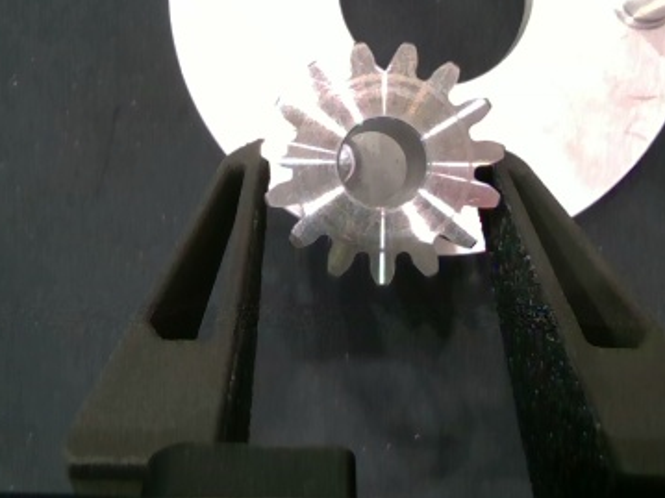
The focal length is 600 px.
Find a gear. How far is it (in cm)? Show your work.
Location: (384, 156)
Endpoints: (371, 271), (404, 44)
Span in pixels = sqrt((404 - 371)**2 + (271 - 44)**2) = 229 px
Real span ~ 4.1 cm
Depth = focal length * real span / span in pixels = 600 * 4.1 / 229 = 10.7 cm
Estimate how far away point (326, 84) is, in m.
0.105
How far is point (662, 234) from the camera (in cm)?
16.5
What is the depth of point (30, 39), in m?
0.160
